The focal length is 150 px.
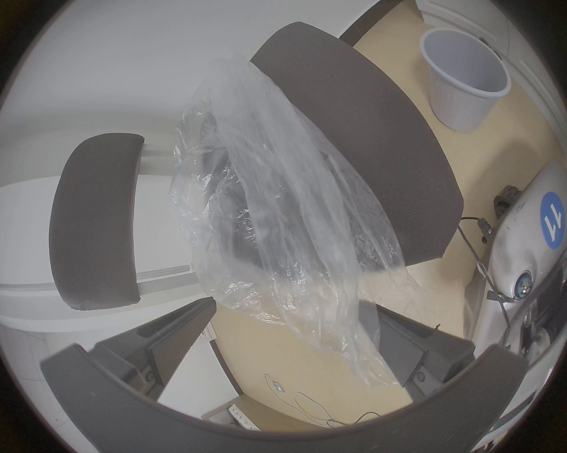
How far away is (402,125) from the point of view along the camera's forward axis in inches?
3.23

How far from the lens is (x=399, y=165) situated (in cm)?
8.9

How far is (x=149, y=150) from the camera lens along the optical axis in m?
0.285

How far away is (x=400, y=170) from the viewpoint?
0.090 m

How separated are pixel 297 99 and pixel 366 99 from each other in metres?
0.076

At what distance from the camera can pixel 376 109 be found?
0.090 m

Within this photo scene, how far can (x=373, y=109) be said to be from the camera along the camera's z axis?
91mm

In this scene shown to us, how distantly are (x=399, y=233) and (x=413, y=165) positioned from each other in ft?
0.167

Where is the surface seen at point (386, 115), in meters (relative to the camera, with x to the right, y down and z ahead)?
(0.079, -0.086, 0.087)

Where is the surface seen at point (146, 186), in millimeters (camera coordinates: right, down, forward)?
(-360, -107, 313)

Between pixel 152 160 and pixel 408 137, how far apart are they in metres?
0.488

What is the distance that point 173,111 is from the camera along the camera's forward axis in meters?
0.376

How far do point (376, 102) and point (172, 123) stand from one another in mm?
635

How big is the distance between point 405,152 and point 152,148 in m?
0.491

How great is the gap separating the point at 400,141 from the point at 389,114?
2.4cm

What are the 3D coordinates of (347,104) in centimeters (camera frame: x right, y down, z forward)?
(5.6, -10.7, 10.4)

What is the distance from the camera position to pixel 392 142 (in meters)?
0.088

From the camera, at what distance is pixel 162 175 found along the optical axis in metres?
0.324
